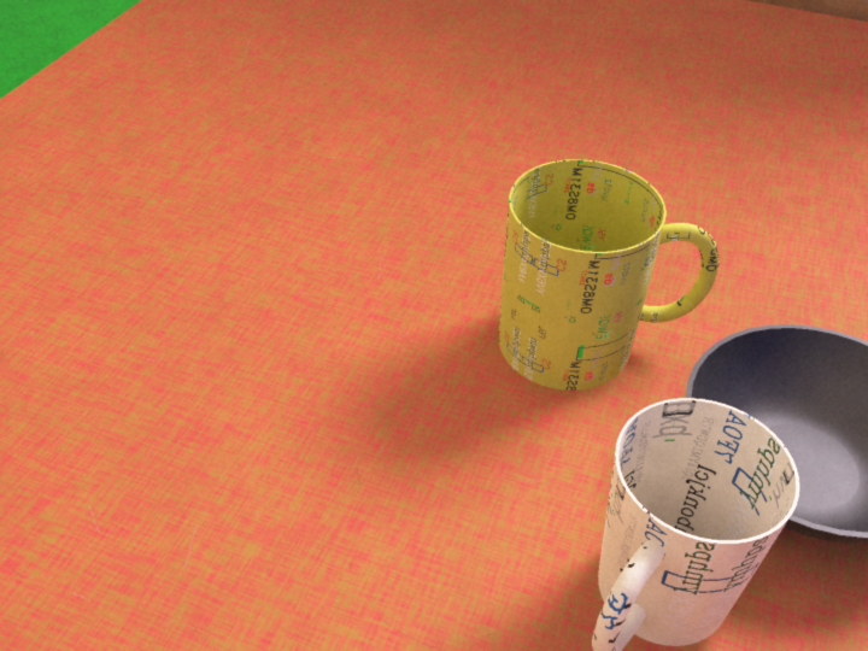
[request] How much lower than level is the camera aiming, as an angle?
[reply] Approx. 44 deg.
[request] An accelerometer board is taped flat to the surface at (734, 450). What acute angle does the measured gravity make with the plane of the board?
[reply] Approx. 4 deg.
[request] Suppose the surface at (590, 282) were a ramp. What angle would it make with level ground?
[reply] Approx. 90 deg.
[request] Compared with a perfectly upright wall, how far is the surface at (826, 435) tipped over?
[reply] Approx. 89 deg.
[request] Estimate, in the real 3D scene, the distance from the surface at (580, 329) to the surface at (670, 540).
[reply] Approx. 16.5 cm.
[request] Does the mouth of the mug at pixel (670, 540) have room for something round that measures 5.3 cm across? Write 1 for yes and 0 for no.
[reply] 1
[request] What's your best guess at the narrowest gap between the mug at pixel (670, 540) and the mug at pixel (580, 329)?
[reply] Approx. 9.3 cm.
